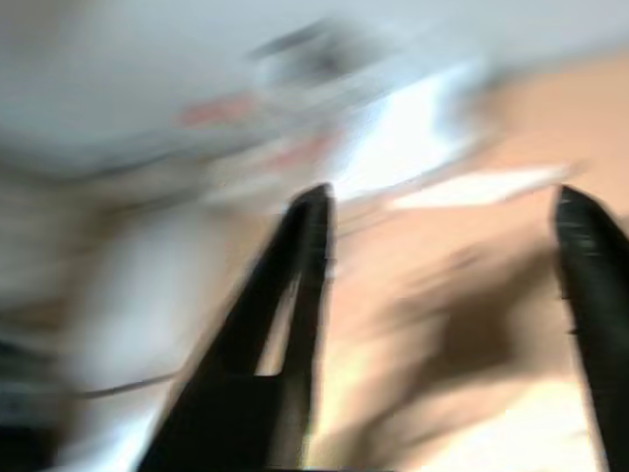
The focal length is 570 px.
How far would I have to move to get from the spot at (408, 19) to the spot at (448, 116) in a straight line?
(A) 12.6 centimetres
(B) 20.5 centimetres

(A)

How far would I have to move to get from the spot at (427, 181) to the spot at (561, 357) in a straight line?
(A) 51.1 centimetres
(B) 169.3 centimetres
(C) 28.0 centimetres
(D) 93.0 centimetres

(C)

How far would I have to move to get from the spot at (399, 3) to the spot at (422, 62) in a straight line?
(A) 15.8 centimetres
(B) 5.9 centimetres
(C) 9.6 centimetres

(C)

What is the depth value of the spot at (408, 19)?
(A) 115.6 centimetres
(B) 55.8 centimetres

(B)

